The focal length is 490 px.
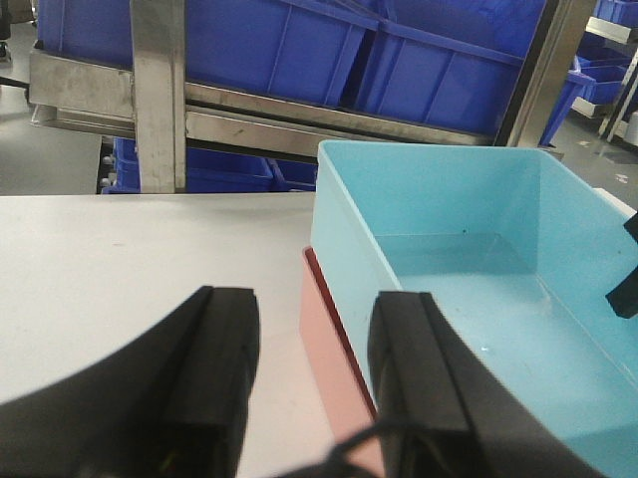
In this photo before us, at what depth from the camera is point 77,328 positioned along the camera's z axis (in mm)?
476

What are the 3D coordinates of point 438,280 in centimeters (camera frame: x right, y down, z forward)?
(12.5, 6.2, 48.1)

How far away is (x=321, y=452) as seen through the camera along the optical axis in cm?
40.9

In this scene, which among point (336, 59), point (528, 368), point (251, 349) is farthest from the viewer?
point (336, 59)

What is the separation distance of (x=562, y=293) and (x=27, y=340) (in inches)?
19.70

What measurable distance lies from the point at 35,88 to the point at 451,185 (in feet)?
1.678

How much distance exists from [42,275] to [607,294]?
541mm

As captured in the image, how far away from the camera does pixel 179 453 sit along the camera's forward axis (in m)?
0.071

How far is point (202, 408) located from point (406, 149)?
40.6 centimetres

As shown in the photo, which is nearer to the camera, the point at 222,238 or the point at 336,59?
the point at 222,238

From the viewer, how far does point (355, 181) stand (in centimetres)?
44.9

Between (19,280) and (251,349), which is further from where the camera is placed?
(19,280)

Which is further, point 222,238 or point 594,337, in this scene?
point 222,238

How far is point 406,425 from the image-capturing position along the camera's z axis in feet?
0.240

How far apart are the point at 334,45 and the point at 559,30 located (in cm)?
33.2

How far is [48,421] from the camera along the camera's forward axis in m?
0.062

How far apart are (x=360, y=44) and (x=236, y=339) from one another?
735 millimetres

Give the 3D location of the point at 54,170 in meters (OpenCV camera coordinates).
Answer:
(-0.960, -0.172, 1.892)

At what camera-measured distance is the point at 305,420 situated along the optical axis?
16.96 inches

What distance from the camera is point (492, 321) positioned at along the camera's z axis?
44.4cm

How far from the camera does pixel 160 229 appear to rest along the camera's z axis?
2.072 ft

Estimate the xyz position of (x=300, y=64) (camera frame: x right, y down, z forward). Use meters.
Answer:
(-0.012, -0.227, 0.741)

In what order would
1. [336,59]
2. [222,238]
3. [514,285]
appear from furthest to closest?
[336,59]
[222,238]
[514,285]
